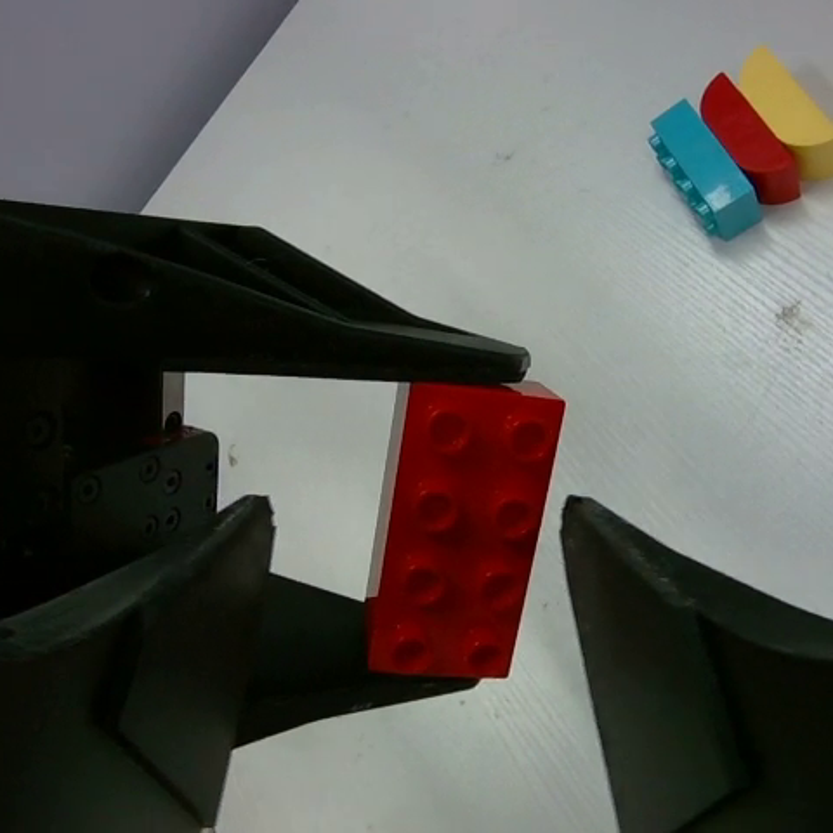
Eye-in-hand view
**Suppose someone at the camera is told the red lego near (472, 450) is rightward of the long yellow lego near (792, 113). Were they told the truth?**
No

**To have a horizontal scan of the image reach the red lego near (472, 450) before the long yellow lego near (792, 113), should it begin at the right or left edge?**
Left

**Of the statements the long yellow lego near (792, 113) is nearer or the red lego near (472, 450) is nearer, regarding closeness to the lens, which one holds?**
The red lego is nearer

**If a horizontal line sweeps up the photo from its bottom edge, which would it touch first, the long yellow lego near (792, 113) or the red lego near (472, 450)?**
The red lego

